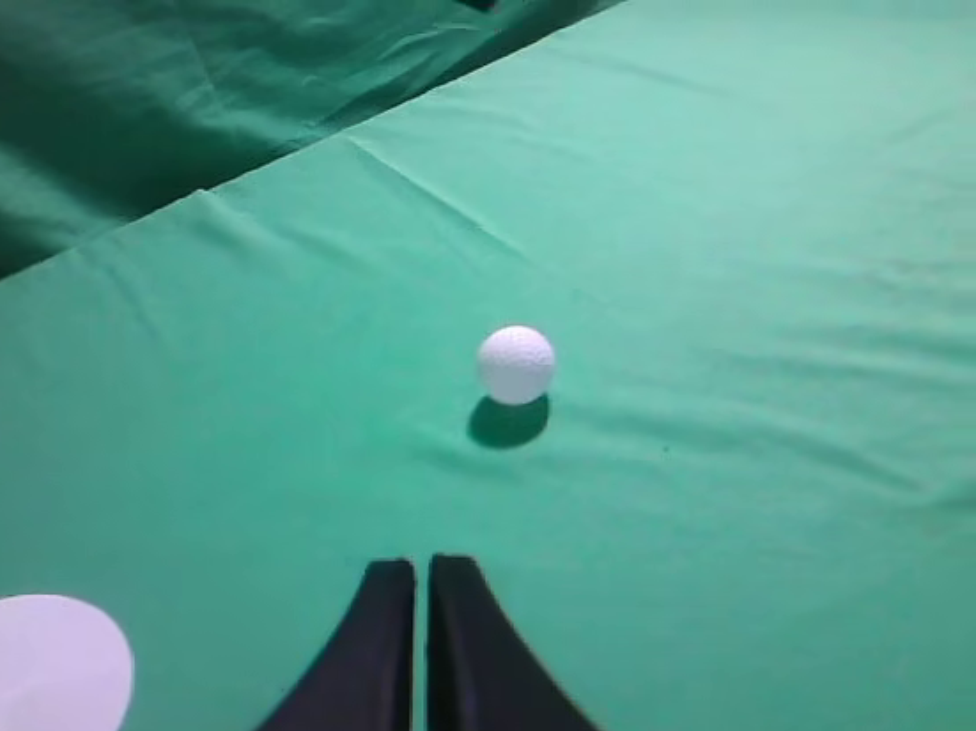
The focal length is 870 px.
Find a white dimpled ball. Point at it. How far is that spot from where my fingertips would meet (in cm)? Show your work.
Where the fingertips would meet: pixel (425, 624), depth ≈ 12.0 cm
White dimpled ball: pixel (518, 354), depth ≈ 42.1 cm
Forward = object depth - fingertip depth = 42.1 - 12.0 = 30.1 cm
Right of the fingertips ≈ 5.0 cm
Down from the fingertips ≈ -5.1 cm
Distance = √(forward² + right² + down²) = √(30.1² + 5.0² + (-5.1)²) = 30.9 cm
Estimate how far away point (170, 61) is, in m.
0.682
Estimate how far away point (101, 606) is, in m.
0.405
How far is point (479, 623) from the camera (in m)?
0.097
